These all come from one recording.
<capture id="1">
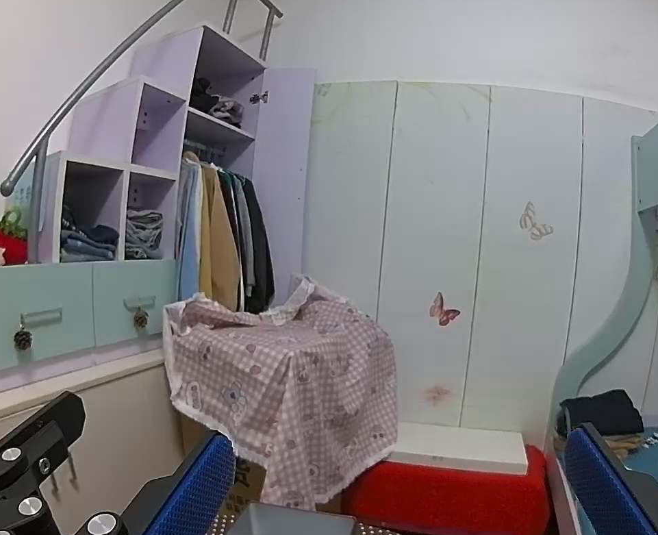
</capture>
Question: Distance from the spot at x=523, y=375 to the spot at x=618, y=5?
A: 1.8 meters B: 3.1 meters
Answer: A

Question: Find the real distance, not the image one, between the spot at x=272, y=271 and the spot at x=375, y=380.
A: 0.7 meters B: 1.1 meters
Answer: A

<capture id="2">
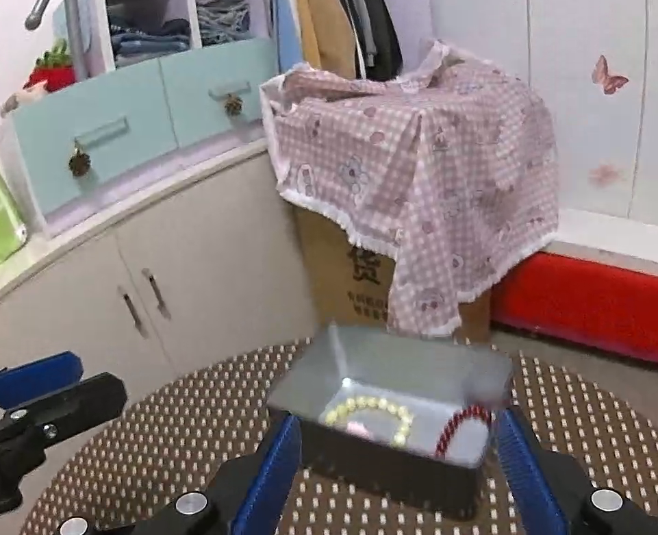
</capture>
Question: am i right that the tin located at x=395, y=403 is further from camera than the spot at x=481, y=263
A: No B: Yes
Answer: A

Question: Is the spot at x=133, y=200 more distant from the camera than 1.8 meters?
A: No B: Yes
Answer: A

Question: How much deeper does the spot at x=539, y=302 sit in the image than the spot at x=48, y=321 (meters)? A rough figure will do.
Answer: 0.5 meters

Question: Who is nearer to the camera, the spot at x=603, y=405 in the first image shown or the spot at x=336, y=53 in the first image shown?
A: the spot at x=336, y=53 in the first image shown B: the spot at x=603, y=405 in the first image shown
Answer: B

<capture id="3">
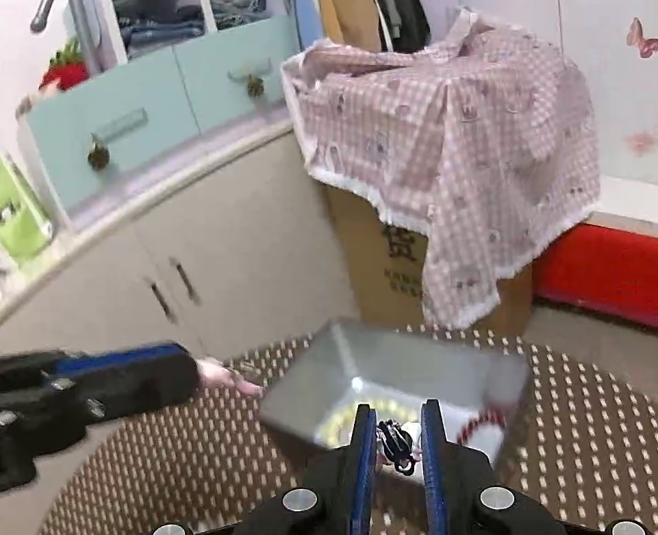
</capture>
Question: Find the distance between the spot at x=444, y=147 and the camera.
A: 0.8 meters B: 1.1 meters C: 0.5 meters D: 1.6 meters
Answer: A

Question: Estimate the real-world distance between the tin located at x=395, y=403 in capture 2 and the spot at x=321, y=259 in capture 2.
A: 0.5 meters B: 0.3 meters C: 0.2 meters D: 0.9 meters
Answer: D

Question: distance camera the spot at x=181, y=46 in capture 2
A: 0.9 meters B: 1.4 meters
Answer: A

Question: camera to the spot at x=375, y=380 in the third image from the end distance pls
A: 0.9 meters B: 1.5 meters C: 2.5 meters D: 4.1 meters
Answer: B

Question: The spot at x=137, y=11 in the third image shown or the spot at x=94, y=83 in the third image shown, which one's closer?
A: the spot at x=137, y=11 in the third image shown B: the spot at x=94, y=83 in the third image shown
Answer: B

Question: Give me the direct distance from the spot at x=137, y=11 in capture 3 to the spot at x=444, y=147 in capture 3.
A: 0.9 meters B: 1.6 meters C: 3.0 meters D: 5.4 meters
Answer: A

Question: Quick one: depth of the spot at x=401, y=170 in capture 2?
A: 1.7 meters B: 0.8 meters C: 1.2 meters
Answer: B

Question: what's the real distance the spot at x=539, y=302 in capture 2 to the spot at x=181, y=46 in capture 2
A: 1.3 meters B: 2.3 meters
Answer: A

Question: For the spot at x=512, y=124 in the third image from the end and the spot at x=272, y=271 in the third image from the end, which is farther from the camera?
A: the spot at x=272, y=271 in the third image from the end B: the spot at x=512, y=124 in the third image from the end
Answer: A

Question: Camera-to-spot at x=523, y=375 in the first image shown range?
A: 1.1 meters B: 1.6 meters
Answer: B

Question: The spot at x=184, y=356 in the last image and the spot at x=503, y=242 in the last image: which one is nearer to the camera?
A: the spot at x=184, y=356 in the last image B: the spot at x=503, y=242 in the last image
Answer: A

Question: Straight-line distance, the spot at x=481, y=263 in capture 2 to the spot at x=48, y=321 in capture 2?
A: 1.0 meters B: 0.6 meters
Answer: A

